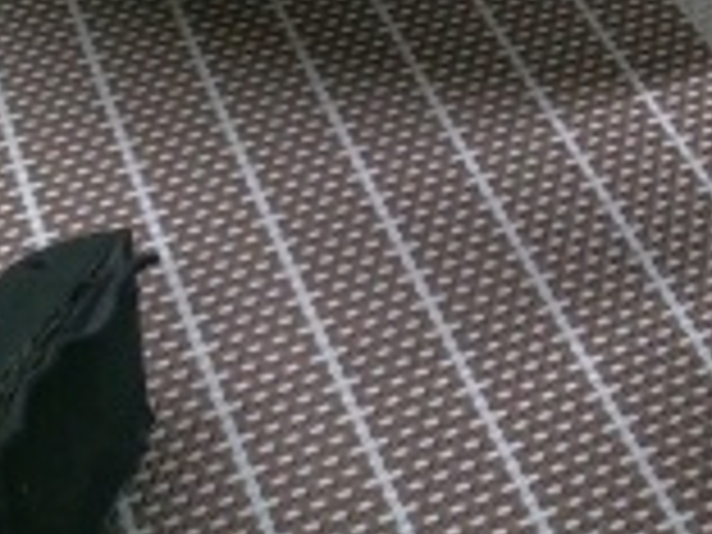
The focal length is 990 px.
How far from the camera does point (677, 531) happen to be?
99mm

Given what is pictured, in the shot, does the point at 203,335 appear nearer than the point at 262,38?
Yes

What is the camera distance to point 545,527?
0.100 meters

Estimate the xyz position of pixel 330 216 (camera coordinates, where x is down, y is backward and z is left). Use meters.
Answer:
(-0.006, -0.118, 0.003)

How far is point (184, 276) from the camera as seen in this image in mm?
115

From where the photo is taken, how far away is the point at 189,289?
4.47 inches

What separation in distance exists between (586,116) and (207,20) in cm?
5.2

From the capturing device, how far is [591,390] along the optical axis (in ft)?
0.349

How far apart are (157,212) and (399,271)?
1.17 inches

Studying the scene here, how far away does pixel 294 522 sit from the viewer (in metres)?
0.100

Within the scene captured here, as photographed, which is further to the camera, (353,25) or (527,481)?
(353,25)

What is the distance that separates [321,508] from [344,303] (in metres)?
0.023

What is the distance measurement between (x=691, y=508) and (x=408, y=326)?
0.035m

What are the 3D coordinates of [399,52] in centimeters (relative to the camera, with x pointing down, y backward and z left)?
(-2.8, -13.0, -0.6)

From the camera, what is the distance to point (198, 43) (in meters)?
0.132

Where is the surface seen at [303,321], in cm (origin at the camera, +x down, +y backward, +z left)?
(0.6, -11.1, 0.6)

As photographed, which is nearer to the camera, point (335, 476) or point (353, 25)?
point (335, 476)

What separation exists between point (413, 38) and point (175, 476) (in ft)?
0.212

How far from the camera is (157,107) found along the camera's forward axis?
0.415ft

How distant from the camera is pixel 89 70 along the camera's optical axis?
0.129 meters
